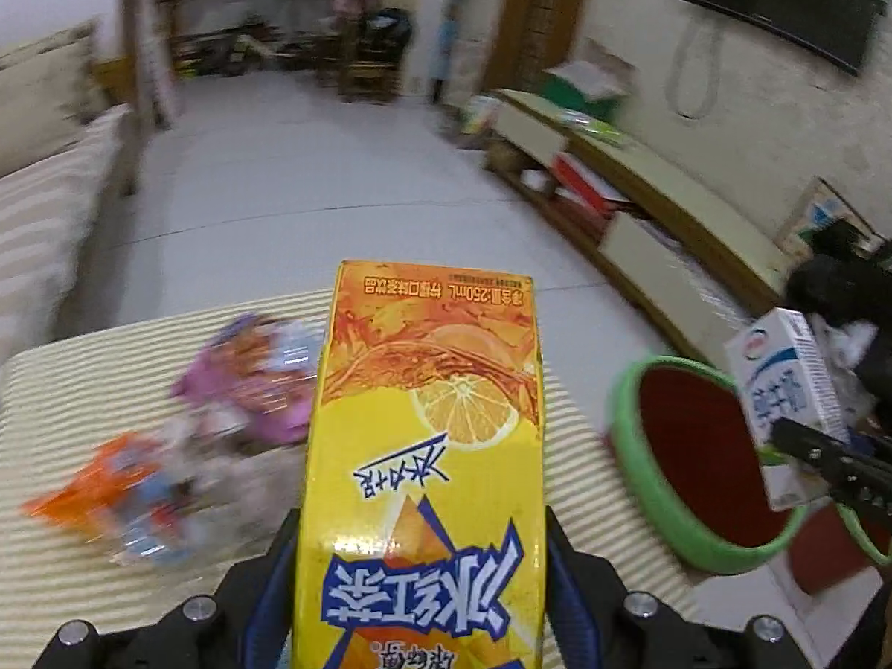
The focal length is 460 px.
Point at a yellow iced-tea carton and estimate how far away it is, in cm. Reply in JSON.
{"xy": [417, 624], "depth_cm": 8.8}
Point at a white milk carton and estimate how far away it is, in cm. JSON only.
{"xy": [777, 366], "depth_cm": 19.7}
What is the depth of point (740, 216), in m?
1.182
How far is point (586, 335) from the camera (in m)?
1.241
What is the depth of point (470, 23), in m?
2.185
